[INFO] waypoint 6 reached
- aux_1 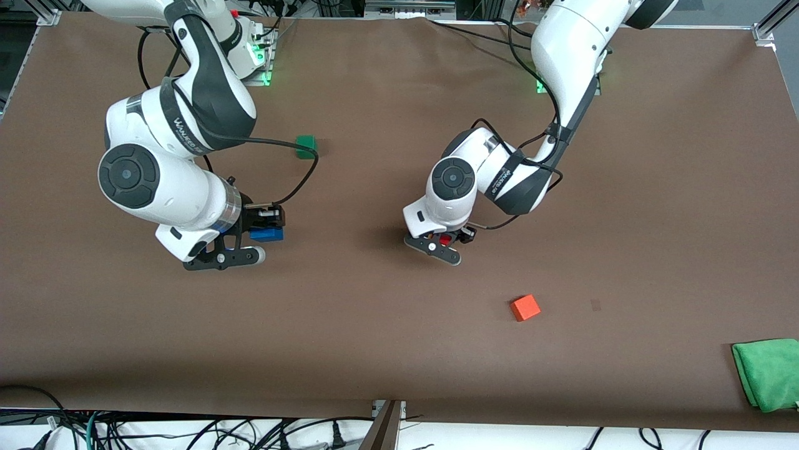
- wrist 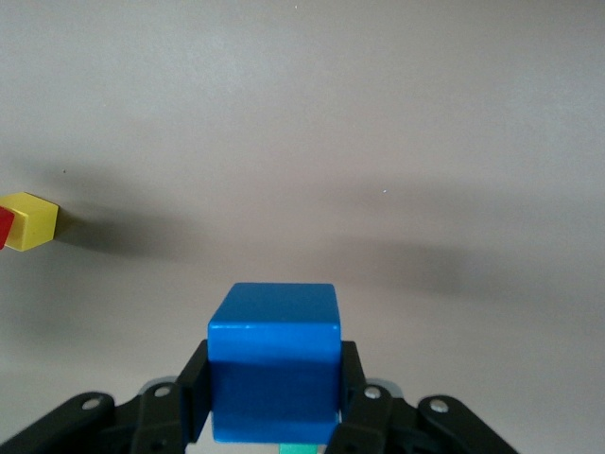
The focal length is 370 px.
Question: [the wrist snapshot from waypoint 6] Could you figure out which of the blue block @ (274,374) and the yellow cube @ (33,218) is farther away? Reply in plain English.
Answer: When the blue block @ (274,374) and the yellow cube @ (33,218) are compared by camera distance, the farther is the yellow cube.

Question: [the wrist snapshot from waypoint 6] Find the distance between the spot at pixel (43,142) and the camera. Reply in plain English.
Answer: From where the picture was taken, the spot at pixel (43,142) is about 43.5 cm away.

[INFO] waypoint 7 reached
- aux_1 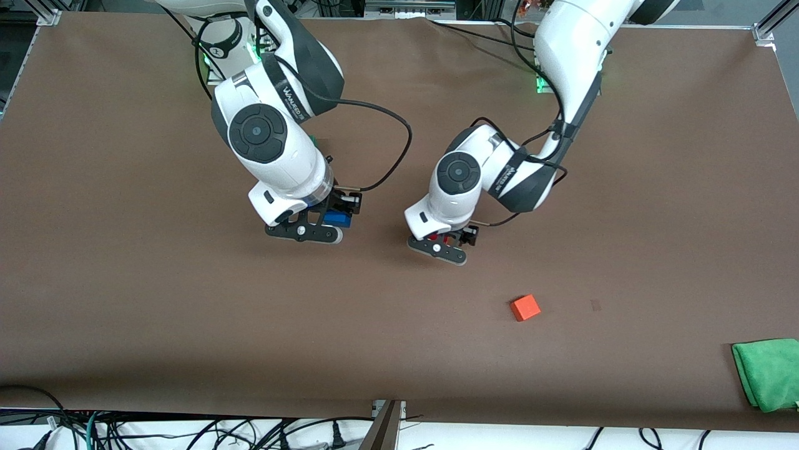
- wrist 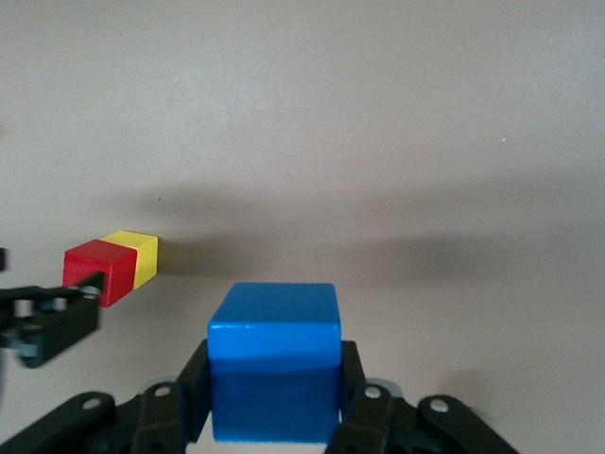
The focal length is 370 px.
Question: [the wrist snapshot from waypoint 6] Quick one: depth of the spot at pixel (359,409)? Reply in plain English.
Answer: The distance from the camera to the spot at pixel (359,409) comes out to 10.6 cm.

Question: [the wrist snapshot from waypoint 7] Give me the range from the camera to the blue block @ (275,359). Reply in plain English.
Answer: Along the camera's viewing axis, the blue block @ (275,359) is 13.2 cm out.

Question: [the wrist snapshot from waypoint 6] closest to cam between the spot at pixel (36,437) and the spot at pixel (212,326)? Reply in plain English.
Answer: Between the spot at pixel (212,326) and the spot at pixel (36,437), the nearer to the camera turns out to be the spot at pixel (36,437).

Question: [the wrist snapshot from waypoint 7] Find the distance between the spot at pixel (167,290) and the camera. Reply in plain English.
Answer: Looking through the camera, the spot at pixel (167,290) is about 45.4 cm away.

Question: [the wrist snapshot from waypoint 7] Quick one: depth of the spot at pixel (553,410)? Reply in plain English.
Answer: The spot at pixel (553,410) lies at roughly 45.1 cm from the camera.

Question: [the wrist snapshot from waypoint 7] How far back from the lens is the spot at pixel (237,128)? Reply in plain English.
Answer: The range from the camera to the spot at pixel (237,128) is 40.2 cm.

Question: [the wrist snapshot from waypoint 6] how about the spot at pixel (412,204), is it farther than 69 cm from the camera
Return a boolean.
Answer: false

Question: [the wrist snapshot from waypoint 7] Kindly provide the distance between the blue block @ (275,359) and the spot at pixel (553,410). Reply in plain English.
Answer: As the crow flies, the blue block @ (275,359) to the spot at pixel (553,410) is 48.6 cm.

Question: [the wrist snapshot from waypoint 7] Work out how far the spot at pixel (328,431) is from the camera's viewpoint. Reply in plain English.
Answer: The spot at pixel (328,431) is at a depth of 13.5 cm.

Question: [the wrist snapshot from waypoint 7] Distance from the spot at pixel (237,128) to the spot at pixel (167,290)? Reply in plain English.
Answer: Measured in 3D, the distance from the spot at pixel (167,290) to the spot at pixel (237,128) is 21.8 cm.

